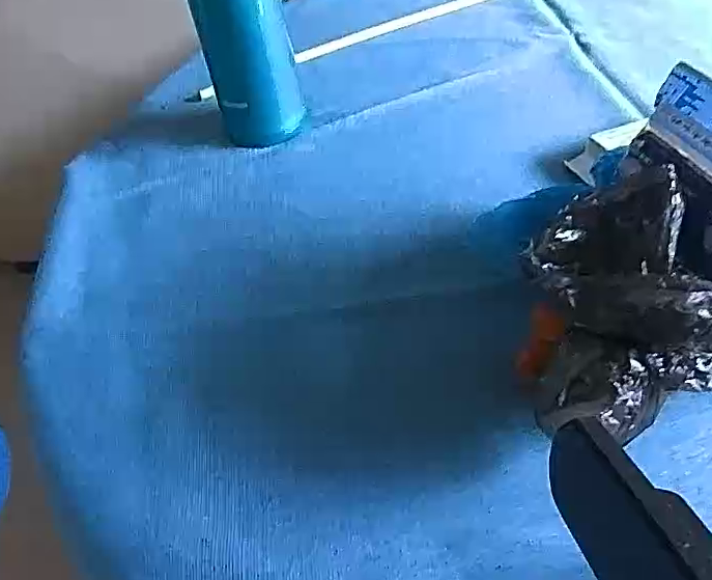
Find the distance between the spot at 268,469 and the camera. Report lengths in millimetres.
approx. 270 mm
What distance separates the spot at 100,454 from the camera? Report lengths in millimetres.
approx. 279 mm
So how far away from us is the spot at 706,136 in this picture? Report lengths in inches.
approx. 9.3 in
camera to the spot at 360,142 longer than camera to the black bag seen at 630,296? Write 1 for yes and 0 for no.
1
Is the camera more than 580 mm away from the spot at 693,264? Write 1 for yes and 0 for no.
0
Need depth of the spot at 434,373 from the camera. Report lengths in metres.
approx. 0.297 m
